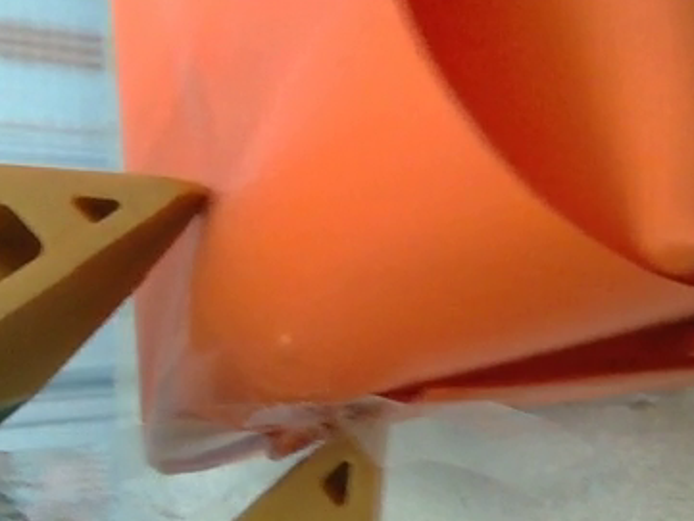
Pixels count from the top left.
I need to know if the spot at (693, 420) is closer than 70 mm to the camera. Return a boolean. false
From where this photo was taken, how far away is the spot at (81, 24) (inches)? 28.3 in
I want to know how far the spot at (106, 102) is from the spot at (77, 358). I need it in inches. 9.1 in
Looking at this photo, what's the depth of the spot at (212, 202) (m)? 0.125 m
